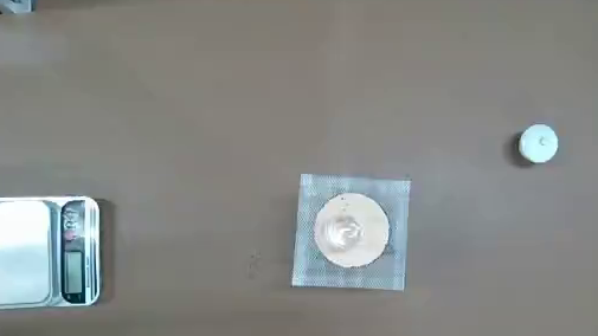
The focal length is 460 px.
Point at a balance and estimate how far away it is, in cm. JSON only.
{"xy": [42, 239], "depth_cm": 60.3}
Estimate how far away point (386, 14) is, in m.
0.650
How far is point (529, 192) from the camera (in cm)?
64.8
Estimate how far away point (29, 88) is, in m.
0.638
